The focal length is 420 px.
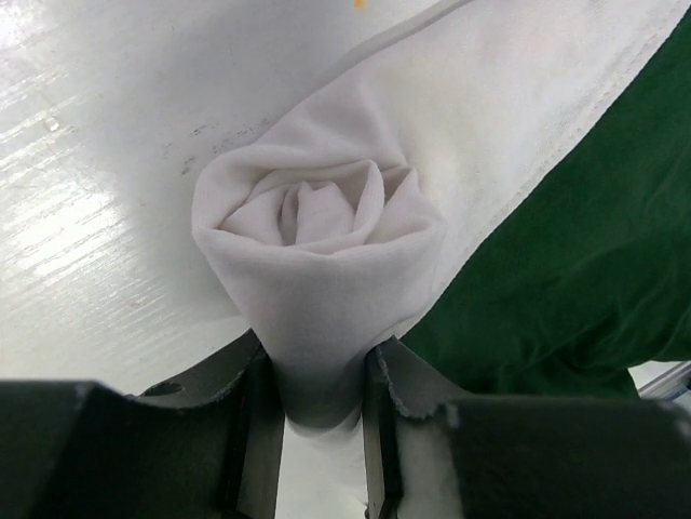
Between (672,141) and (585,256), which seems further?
(585,256)

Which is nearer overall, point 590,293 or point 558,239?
point 558,239

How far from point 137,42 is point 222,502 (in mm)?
93

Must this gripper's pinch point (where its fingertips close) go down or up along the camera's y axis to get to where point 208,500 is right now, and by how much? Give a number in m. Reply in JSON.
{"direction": "down", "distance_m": 0.019}

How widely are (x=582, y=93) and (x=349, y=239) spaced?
3.67 inches

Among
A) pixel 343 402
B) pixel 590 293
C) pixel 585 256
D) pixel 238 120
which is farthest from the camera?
pixel 590 293

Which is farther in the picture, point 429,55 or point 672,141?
point 672,141

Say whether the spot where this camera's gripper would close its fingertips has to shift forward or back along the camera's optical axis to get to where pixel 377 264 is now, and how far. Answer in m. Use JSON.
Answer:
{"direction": "back", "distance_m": 0.039}

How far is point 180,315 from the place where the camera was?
137 millimetres

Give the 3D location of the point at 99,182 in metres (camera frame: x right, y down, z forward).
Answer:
(-0.060, -0.020, 0.103)

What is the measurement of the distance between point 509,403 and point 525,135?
0.12 m

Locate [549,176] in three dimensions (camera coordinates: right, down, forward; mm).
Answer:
(75, -31, 154)

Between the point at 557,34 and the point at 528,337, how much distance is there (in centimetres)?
13.4

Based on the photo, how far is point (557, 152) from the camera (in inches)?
5.78

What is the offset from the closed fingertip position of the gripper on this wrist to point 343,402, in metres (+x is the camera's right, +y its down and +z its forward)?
(0.006, 0.025, -0.020)

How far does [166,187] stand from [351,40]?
0.199 ft

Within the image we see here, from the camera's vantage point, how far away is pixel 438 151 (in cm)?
12.9

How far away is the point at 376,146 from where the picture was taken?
121mm

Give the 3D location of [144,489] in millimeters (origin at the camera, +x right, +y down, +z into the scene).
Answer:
(-22, 25, 46)

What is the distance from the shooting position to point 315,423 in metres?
0.13

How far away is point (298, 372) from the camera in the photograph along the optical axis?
0.385 ft

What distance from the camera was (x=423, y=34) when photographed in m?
0.11

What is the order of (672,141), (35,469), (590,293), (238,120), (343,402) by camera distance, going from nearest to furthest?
(35,469), (238,120), (343,402), (672,141), (590,293)

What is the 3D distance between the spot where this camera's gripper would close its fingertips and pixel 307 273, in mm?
47

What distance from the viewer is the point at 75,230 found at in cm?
10.8

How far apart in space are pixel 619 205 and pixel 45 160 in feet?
0.64

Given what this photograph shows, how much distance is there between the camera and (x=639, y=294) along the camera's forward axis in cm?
21.4
